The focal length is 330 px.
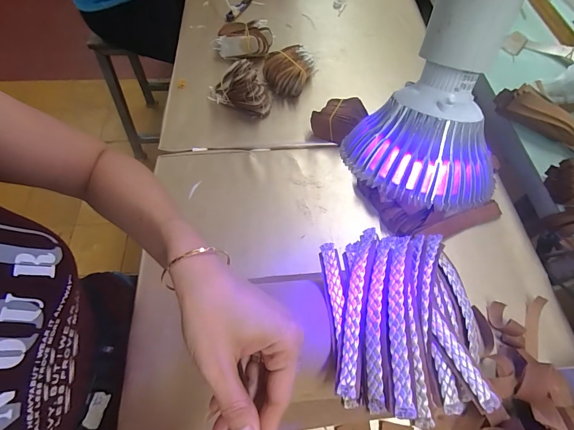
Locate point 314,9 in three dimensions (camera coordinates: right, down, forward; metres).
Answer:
(0.062, -0.454, 0.695)

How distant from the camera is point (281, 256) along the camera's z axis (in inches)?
17.24

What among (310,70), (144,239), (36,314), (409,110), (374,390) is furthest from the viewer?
(310,70)

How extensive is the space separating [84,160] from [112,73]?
93.8 centimetres

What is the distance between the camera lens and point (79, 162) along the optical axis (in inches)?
12.37

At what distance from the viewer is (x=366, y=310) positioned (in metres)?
0.277

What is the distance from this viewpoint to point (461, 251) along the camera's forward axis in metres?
0.436

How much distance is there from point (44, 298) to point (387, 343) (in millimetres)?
252

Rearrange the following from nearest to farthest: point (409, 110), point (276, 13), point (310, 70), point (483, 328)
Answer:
point (409, 110) → point (483, 328) → point (310, 70) → point (276, 13)

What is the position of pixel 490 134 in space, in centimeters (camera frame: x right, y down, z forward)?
(35.0, -13.8, 53.3)

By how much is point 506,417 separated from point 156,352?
37.3cm

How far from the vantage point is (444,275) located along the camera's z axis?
0.303 metres

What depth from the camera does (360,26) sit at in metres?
0.683

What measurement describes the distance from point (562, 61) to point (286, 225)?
598mm

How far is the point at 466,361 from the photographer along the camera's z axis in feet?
0.825

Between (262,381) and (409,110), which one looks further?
(262,381)

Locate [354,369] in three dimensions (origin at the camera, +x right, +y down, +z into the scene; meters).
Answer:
(0.055, 0.125, 0.269)

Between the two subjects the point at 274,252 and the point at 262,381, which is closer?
the point at 262,381

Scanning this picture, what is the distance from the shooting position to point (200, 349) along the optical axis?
0.212 metres

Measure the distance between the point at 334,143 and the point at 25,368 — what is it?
0.446 meters

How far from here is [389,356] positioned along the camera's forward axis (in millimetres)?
258

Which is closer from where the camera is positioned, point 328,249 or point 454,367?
point 454,367

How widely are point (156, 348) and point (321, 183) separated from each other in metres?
0.298
